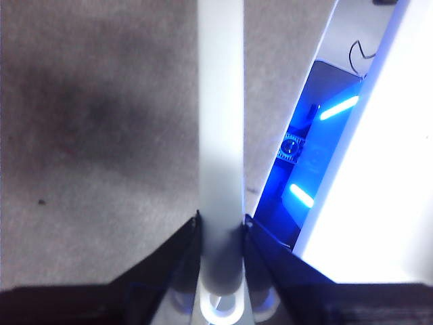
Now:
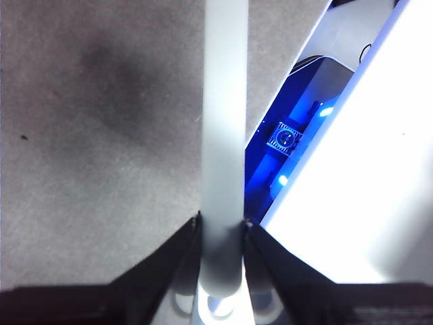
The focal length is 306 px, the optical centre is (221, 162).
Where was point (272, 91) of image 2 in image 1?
[288, 114]
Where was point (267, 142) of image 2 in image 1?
hidden
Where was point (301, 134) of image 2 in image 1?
[304, 140]
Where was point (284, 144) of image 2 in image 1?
[289, 152]
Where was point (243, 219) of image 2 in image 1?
on the gripper
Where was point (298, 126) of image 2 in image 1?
[299, 133]
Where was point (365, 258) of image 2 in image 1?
[410, 268]
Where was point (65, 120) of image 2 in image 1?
[83, 177]
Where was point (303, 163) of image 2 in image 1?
[330, 181]
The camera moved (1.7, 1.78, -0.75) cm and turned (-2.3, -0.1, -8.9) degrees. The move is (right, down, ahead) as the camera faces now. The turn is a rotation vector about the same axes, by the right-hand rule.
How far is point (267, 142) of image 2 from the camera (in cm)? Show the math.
In image 1: hidden, so can't triangulate
Depth ≈ 84.4 cm
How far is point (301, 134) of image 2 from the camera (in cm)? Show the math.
In image 1: (304, 140)
Lens distortion: small
Corrected for the turn = (304, 140) rotated by (2.3, 0.1, 8.9) degrees = (308, 141)
Shift in x = 308 - 301 = 7 px, too small to triangulate
Depth ≈ 83.3 cm
